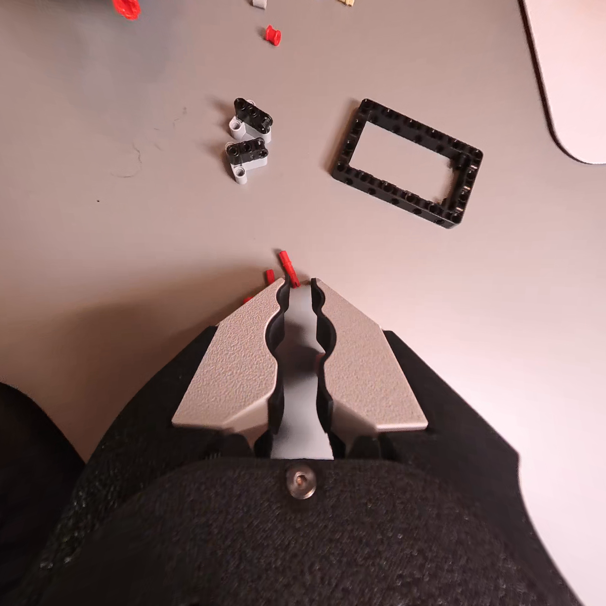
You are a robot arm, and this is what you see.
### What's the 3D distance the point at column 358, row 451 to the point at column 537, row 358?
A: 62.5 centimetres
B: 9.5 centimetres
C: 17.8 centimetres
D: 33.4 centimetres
C

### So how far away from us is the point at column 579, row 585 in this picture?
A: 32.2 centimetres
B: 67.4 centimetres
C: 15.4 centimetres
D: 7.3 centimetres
C

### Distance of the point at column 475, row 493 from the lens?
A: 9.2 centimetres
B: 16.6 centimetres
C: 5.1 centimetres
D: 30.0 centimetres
C

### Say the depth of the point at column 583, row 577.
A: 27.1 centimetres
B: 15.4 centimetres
B

